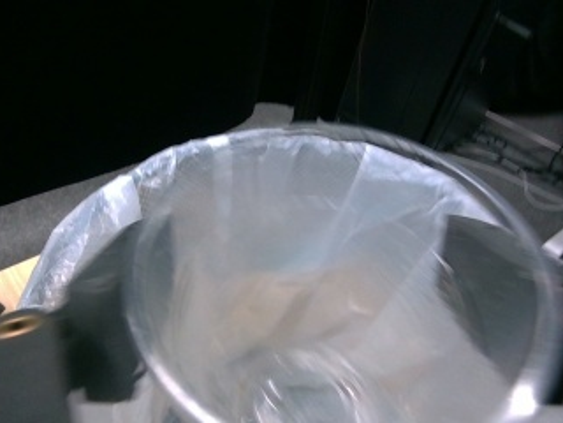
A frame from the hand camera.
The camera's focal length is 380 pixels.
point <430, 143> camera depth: 1670 millimeters
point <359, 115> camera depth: 1662 millimeters
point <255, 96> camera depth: 1695 millimeters
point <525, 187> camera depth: 1799 millimeters
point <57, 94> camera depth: 1120 millimeters
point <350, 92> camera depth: 1597 millimeters
